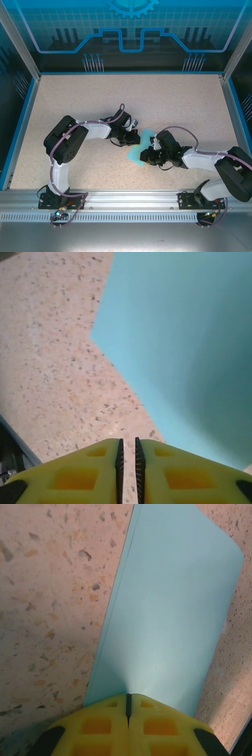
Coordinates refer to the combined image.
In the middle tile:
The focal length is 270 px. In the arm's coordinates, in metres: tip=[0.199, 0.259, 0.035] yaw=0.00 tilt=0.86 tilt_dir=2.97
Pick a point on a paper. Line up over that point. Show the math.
Paper: pixel (236, 306)
Spot straight below the gripper: (185, 418)
Error right in the image ≈ 0.016 m
Error up in the image ≈ 0.049 m
Image right, in the arm's axes = (cos(yaw), sin(yaw)) = (cos(0.00), sin(0.00)) = (1.000, 0.000)
Image up, in the arm's axes = (-sin(yaw), cos(yaw)) = (0.000, 1.000)
Move = error right * image right + error up * image up = 0.016 * (1.000, 0.000) + 0.049 * (0.000, 1.000) = (0.016, 0.049) m
Target = tip + move = (0.199, 0.259) + (0.016, 0.049) = (0.215, 0.308) m
Length of the move = sqrt(0.016^2 + 0.049^2) = 0.052 m
Lined up already (within 0.02 m)? 0.052 >= 0.02, so no
